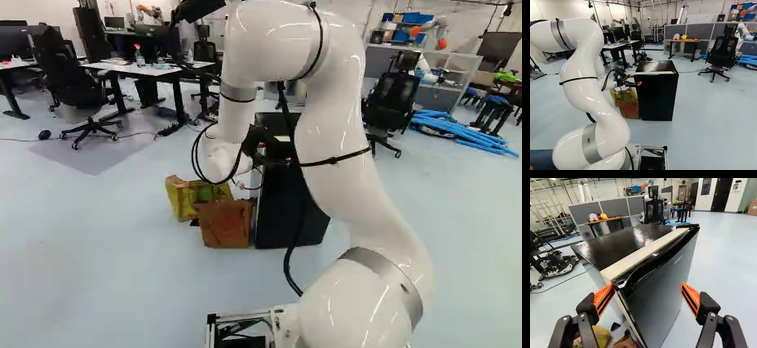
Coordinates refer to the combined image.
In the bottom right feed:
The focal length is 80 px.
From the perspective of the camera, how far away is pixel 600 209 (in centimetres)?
248.5

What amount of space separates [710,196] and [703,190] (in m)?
0.734

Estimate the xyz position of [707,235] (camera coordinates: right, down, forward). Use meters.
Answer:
(1.734, -0.877, 2.394)

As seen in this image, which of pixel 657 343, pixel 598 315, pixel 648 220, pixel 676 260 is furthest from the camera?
pixel 648 220

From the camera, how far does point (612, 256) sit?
0.782 ft

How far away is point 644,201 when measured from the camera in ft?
7.047

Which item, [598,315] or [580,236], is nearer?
[598,315]

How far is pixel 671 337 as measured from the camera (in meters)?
0.678

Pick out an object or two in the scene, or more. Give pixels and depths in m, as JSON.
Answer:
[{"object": "fridge", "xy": [619, 247], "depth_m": 0.289}]

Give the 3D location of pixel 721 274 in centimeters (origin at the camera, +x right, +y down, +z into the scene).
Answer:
(103.6, 11.9, 116.1)

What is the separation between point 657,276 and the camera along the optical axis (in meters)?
0.220

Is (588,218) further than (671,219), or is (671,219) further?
(671,219)

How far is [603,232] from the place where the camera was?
2.897 meters

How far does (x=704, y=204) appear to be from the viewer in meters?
5.746

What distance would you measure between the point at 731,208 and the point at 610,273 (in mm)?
7200

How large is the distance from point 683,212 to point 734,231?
191.0 centimetres

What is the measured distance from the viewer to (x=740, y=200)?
4022 mm

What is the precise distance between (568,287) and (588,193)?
10.425ft
